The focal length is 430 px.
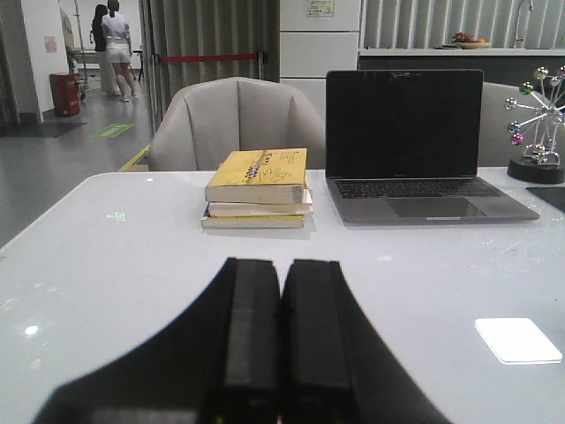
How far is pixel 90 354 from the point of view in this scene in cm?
38.9

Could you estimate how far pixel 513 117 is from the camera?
3.499 ft

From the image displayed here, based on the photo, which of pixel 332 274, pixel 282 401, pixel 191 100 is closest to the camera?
pixel 282 401

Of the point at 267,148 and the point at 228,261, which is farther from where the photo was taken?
the point at 267,148

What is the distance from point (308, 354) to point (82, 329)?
412 millimetres

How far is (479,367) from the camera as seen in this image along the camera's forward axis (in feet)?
1.228

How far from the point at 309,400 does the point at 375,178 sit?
0.788 meters

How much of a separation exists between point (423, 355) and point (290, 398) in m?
0.361

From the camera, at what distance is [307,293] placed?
0.315 ft

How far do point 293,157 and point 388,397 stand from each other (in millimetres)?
693

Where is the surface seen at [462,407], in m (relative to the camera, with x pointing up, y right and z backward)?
(-0.165, 0.137, -0.335)

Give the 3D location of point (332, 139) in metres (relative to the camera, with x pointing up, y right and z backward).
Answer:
(0.101, 0.093, -0.820)

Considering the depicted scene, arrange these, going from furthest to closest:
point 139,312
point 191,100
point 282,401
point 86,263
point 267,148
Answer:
point 267,148 > point 191,100 > point 86,263 > point 139,312 > point 282,401

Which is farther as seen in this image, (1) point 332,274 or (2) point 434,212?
(2) point 434,212

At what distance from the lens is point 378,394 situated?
0.216 feet

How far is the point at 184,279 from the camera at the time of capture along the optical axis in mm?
508

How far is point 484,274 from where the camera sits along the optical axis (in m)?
0.518

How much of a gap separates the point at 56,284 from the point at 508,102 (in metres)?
0.817

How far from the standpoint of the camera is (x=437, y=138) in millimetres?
831

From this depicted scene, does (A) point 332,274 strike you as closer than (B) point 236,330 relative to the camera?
No

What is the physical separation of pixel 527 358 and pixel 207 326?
39.9 cm

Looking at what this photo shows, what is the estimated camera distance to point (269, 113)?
3.851 ft

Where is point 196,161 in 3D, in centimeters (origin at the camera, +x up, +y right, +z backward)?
(8.1, -22.6, -112.5)
